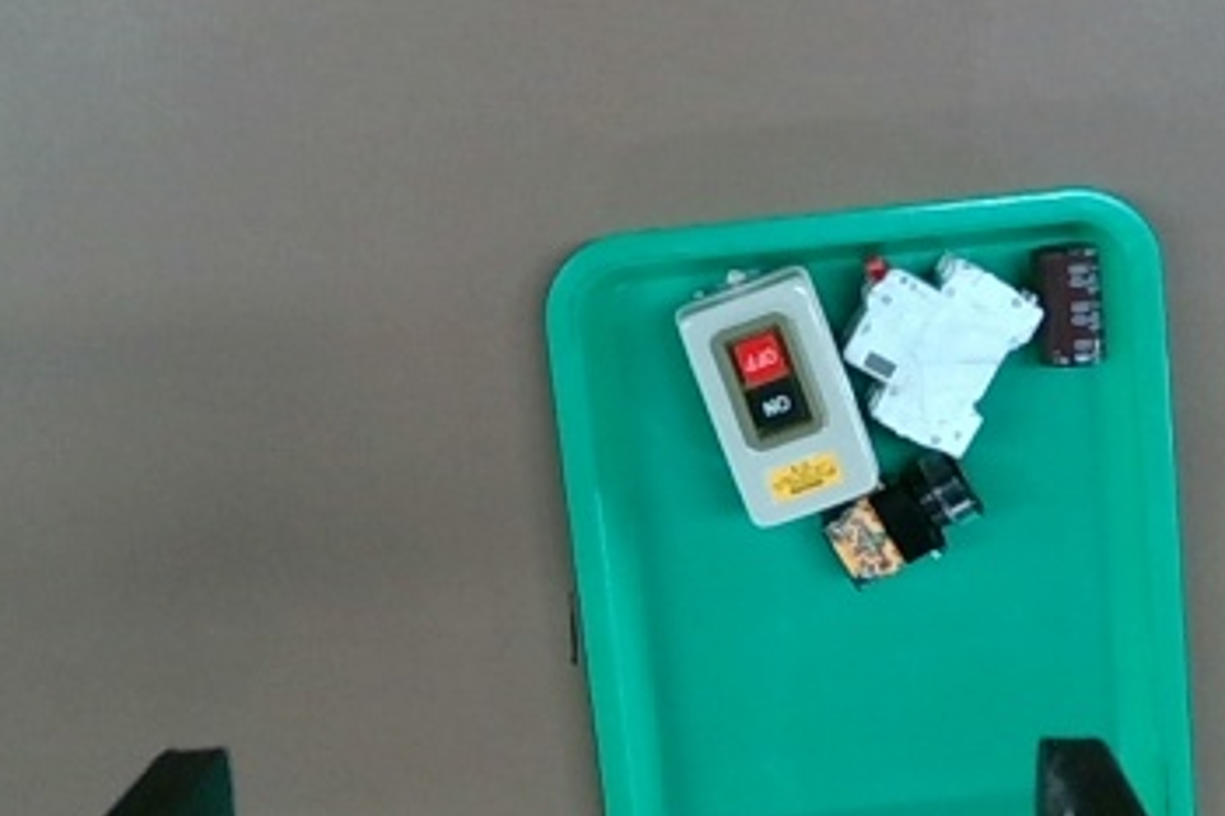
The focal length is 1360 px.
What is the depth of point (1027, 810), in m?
0.635
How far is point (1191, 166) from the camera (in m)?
0.597
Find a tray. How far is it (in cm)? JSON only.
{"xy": [813, 740], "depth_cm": 63.0}
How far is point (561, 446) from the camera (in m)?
0.587
